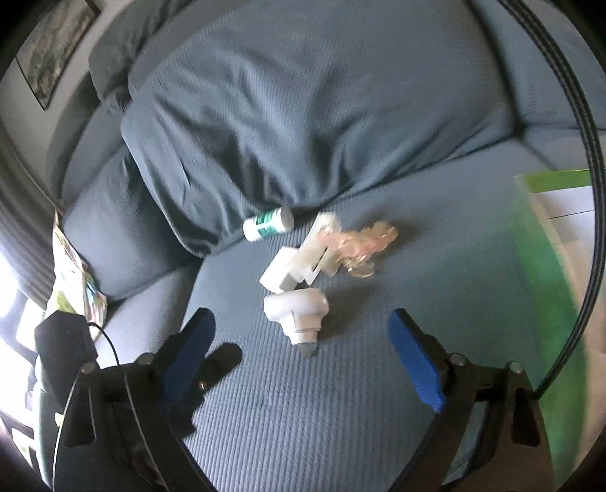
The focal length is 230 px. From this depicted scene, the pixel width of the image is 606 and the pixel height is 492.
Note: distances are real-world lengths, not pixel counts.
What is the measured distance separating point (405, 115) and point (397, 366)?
27.8cm

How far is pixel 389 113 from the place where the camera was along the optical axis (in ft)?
0.780

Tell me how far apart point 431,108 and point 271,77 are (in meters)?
0.203

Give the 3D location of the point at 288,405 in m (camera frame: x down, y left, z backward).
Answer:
(0.152, 0.016, -0.188)

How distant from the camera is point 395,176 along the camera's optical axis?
303 mm

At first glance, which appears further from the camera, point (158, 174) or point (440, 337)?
point (158, 174)

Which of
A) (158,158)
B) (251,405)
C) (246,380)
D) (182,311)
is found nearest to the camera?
(251,405)

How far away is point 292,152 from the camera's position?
288 mm

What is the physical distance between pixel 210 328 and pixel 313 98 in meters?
0.262

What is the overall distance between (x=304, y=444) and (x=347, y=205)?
11.92 inches

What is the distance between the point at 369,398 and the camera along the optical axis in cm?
16.1

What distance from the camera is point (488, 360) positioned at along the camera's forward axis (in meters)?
0.126

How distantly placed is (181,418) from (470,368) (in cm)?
12.2

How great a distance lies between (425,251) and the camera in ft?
0.724

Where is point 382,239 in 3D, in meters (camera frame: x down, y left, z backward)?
(-0.009, -0.081, -0.235)

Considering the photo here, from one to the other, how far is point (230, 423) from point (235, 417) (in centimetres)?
1.1

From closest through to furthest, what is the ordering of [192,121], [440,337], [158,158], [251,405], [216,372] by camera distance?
[216,372] < [440,337] < [251,405] < [192,121] < [158,158]

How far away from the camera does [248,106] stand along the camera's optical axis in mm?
259

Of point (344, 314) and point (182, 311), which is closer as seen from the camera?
point (344, 314)

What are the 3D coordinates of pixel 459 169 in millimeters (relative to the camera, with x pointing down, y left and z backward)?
(-110, -215, -258)

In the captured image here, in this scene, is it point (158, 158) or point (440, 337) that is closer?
point (440, 337)

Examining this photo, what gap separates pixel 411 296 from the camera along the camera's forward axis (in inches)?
7.90

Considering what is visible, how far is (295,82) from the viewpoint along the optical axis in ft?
0.744
